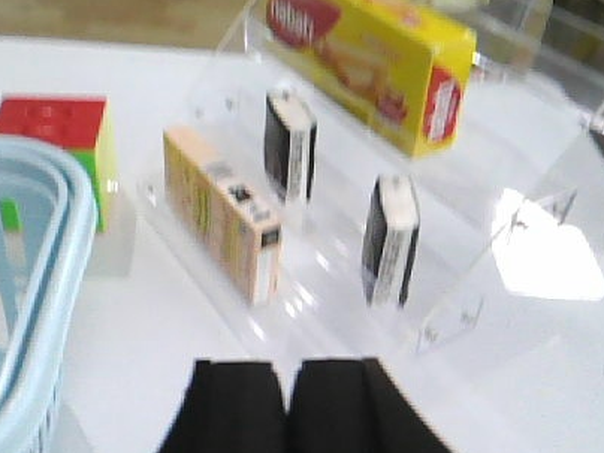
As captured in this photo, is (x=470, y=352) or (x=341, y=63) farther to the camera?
(x=470, y=352)

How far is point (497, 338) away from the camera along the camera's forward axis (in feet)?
1.928

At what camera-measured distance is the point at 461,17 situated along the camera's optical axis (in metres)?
0.501

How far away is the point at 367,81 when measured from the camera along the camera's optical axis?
51.0 centimetres

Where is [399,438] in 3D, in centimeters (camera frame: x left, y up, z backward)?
(-1.2, -2.6, -9.0)

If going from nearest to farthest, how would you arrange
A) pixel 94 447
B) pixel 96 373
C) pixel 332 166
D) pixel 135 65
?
pixel 94 447, pixel 96 373, pixel 332 166, pixel 135 65

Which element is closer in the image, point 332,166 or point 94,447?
point 94,447

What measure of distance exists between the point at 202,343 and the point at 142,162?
240 millimetres

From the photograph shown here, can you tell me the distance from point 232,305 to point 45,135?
20.3 cm

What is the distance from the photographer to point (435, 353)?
56.8 centimetres

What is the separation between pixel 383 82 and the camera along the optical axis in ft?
1.626

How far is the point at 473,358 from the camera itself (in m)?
0.568

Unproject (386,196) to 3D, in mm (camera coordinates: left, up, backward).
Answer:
(-53, 19, -461)

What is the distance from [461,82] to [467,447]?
24.3cm

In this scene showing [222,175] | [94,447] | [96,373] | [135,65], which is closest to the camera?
[94,447]

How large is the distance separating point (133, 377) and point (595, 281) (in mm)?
400

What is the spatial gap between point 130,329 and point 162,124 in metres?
0.289

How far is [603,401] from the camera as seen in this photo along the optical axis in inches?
21.66

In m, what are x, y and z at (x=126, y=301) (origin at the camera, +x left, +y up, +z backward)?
(0.138, -0.059, -0.576)

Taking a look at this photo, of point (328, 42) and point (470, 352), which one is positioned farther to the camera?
point (470, 352)

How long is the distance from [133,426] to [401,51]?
0.302 meters

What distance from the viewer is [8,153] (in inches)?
15.97

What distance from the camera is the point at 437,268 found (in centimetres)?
58.4
